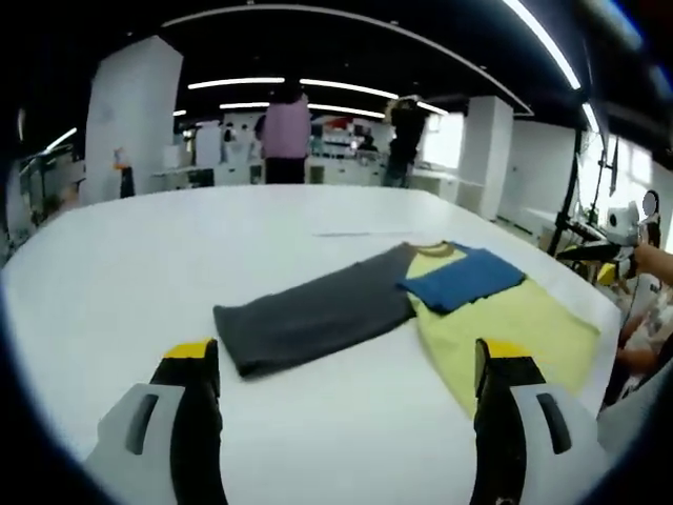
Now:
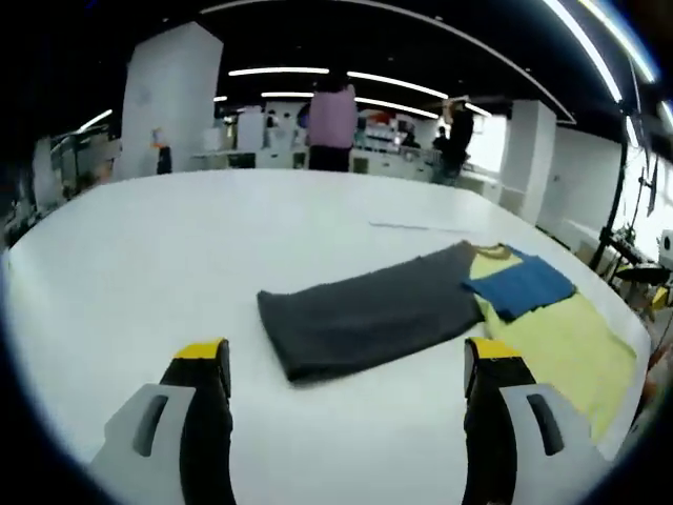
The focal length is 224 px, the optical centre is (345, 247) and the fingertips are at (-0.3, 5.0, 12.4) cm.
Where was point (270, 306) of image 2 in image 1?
[224, 317]
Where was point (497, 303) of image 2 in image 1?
[431, 299]
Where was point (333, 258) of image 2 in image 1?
[280, 270]
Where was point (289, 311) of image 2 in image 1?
[240, 320]
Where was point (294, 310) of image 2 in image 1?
[245, 319]
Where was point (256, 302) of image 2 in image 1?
[212, 315]
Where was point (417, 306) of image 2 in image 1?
[351, 308]
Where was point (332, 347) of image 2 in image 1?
[275, 347]
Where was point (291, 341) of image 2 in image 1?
[241, 344]
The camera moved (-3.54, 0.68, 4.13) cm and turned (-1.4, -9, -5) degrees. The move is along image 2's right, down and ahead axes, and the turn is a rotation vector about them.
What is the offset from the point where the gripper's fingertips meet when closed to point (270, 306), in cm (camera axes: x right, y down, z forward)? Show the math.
Same point in image 1: (224, 317)
Lens distortion: too large to triangulate
Estimated depth ≈ 20.2 cm
Right of the camera ≈ -7.2 cm
Down from the camera ≈ 5.7 cm
Offset = (right, down, depth) - fingertips = (-7.2, 5.7, 20.2) - (-0.3, 5.0, 12.4) = (-6.9, 0.7, 7.8) cm
Is that point where the fingertips would close? no
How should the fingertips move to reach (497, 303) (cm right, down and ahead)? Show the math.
Same point in image 1: (431, 299)
Lens distortion: too large to triangulate
Estimated depth ≈ 23.3 cm
Right of the camera ≈ 19.6 cm
Down from the camera ≈ 7.2 cm
Offset = (right, down, depth) - fingertips = (19.6, 7.2, 23.3) - (-0.3, 5.0, 12.4) = (19.9, 2.2, 10.9) cm
Is that point where the fingertips would close? no
